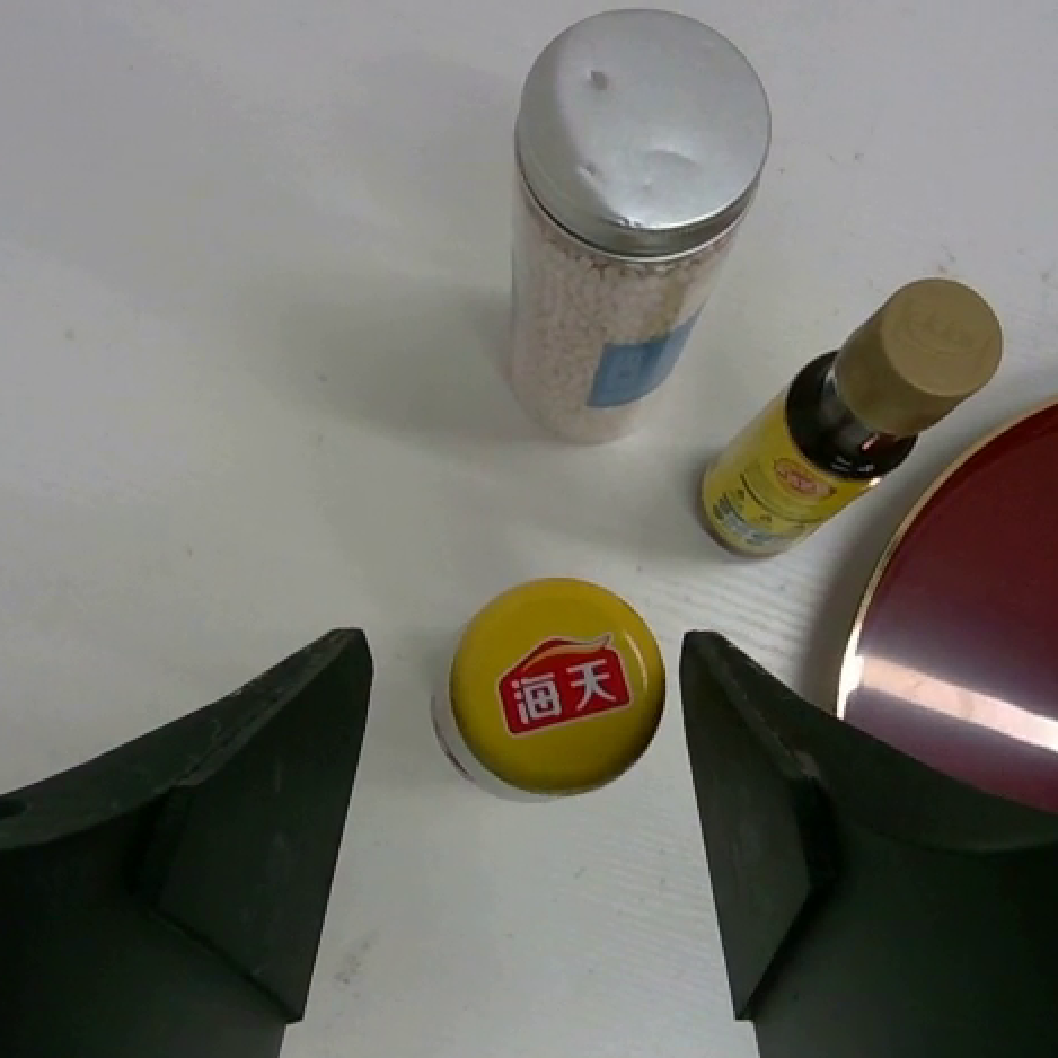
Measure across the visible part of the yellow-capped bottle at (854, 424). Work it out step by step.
True span ≈ 3.6 cm
Opposite edges: (803, 369), (895, 468)
Span in the image = √((895 − 803)² + (468 − 369)²) = 135 px
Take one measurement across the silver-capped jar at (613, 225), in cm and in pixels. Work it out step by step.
True span ≈ 5.3 cm
Opposite edges: (515, 223), (734, 228)
Span in the image = √((734 − 515)² + (228 − 223)²) = 219 px
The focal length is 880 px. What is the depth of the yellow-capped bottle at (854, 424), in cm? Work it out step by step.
Depth = focal length × true span / span in the image = 880 × 3.6 / 135 = 23.5 cm
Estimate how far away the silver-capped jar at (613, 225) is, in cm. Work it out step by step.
Depth = focal length × true span / span in the image = 880 × 5.3 / 219 = 21.3 cm
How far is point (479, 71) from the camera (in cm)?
36.6
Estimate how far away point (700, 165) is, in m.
0.196
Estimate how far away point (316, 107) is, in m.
0.359
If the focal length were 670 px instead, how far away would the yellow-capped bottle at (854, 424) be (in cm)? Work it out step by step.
Depth = focal length × true span / span in the image = 670 × 3.6 / 135 = 17.9 cm
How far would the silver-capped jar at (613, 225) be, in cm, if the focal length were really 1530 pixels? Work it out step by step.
Depth = focal length × true span / span in the image = 1530 × 5.3 / 219 = 37.0 cm
